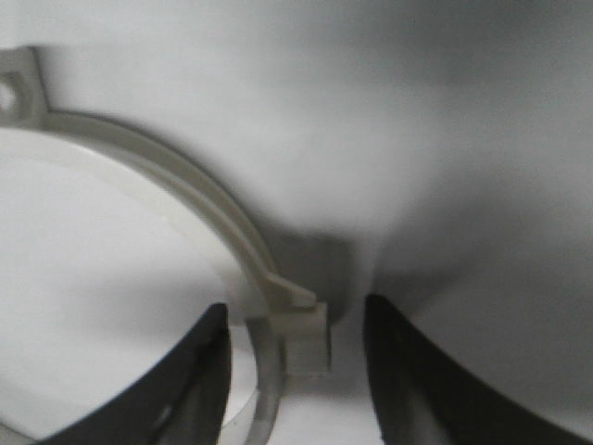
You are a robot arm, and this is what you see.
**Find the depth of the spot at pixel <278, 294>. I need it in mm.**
The depth is 106 millimeters.

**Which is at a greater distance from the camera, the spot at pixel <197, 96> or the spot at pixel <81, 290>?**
The spot at pixel <81, 290> is more distant.

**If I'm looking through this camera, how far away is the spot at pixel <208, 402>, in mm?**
Around 89 millimeters.

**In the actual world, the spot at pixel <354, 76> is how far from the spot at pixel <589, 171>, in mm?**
Estimated: 56 millimeters.

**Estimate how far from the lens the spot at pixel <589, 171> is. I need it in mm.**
It's 102 millimeters away.

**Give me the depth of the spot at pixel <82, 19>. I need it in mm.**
Around 100 millimeters.

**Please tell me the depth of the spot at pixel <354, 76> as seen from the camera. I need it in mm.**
Approximately 100 millimeters.

